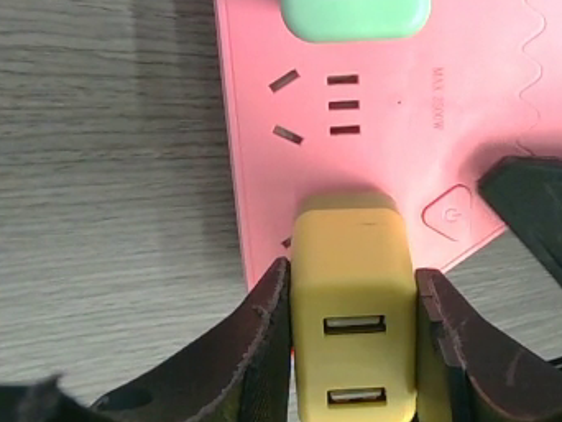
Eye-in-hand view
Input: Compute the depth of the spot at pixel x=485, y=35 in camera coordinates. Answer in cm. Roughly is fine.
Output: 15 centimetres from the camera.
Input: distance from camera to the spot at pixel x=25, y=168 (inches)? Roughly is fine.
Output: The camera is 7 inches from the spot at pixel x=25, y=168.
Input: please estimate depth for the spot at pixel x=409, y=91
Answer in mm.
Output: Somewhere near 153 millimetres.
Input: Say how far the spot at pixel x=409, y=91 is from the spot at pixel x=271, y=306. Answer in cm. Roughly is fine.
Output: Best guess: 7 centimetres.
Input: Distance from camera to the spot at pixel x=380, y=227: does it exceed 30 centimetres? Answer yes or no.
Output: no
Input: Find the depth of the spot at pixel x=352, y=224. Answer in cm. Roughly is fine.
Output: Looks like 14 centimetres.
